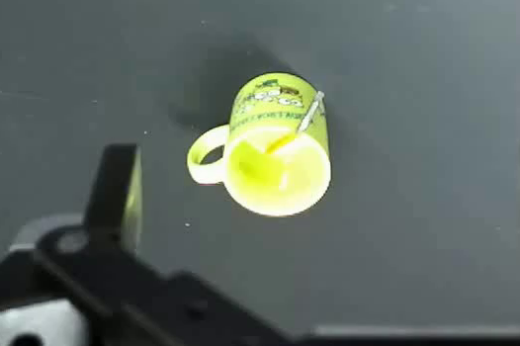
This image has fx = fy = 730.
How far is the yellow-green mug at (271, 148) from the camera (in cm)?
60.3
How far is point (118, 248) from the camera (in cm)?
11.5
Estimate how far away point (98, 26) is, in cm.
64.6
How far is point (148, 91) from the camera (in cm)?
67.1
